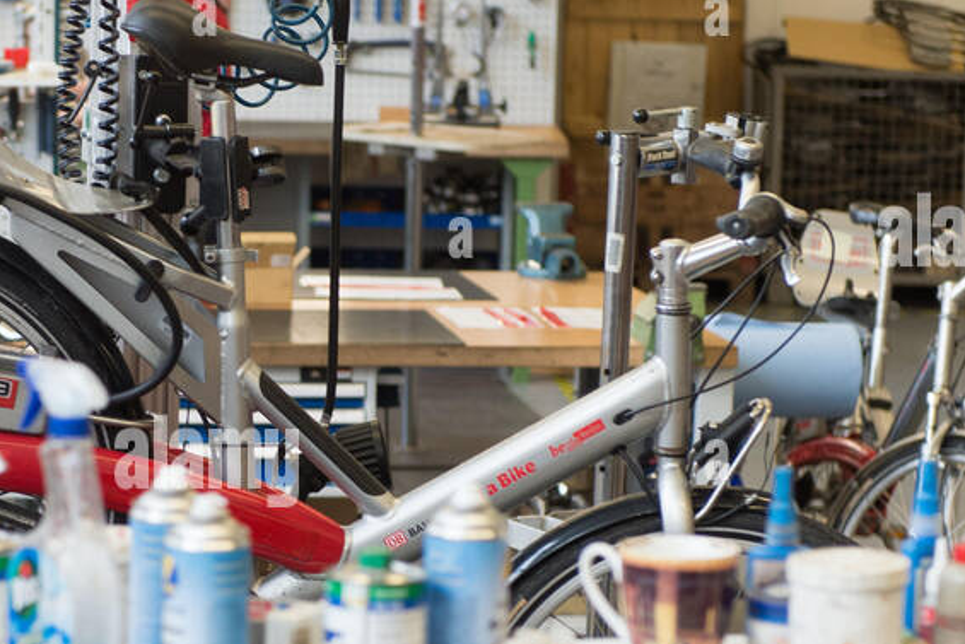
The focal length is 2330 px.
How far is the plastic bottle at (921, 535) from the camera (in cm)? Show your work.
Edges: (939, 464), (905, 626)
Physical size ≈ 15.6 cm
Size in the image = sqrt((939 - 905)^2 + (626 - 464)^2) = 166 px
Depth = focal length * physical size / size in the image = 2330 * 15.6 / 166 = 219.0 cm
